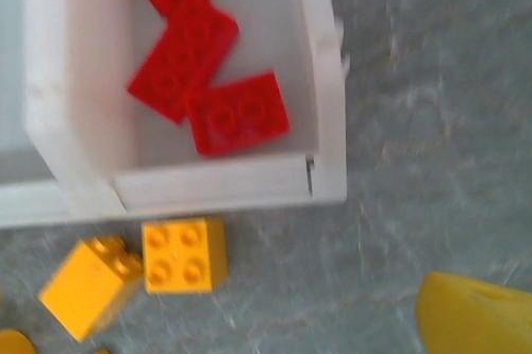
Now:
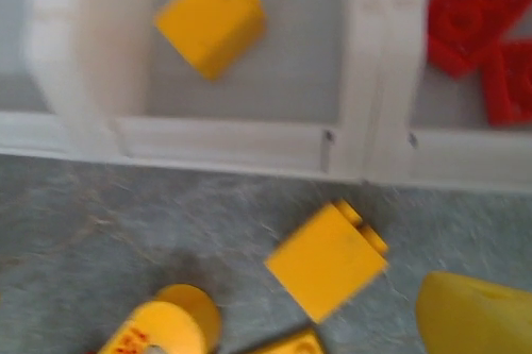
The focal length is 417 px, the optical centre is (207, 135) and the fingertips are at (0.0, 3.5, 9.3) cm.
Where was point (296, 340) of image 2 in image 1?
out of view
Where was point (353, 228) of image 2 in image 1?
[98, 259]
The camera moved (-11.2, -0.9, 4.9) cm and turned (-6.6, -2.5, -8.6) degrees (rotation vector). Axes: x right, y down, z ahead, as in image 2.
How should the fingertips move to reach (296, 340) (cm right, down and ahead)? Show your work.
Same point in image 1: out of view, so can't triangulate
Depth ≈ 19.2 cm
Right of the camera = (x - centre x) * depth / focal length = (296 - 207) * 19.2 / 417 = 4.1 cm
Down from the camera = (y - centre y) * depth / focal length = (340 - 135) * 19.2 / 417 = 9.4 cm
Offset = (right, down, depth) - fingertips = (4.1, 9.4, 19.2) - (0.0, 3.5, 9.3) = (4.1, 5.9, 9.9) cm
Would closing now pinch that exact spot? no
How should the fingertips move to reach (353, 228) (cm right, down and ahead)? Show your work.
Same point in image 1: (98, 259)
Lens distortion: small
With the camera's turn undone = (98, 259) rotated by (6.6, 2.5, 8.6) degrees = (106, 192)
Shift in x = 106 - 353 = -247 px
Pixels from centre = 106 - 207 = -101 px
Depth = (focal length * move right - pixels from centre * move ahead) / shift = (417 * (-11.2) - (-101) * 4.9) / (-247) = (-4670.4 - (-494.9)) / (-247) = -4175.5 / (-247) = 16.9 cm
Right of the camera = (x - centre x) * depth / focal length = (353 - 207) * 16.9 / 417 = 5.9 cm
Down from the camera = (y - centre y) * depth / focal length = (228 - 135) * 16.9 / 417 = 3.8 cm
Offset = (right, down, depth) - fingertips = (5.9, 3.8, 16.9) - (0.0, 3.5, 9.3) = (5.9, 0.3, 7.6) cm
Would closing now pinch that exact spot? no
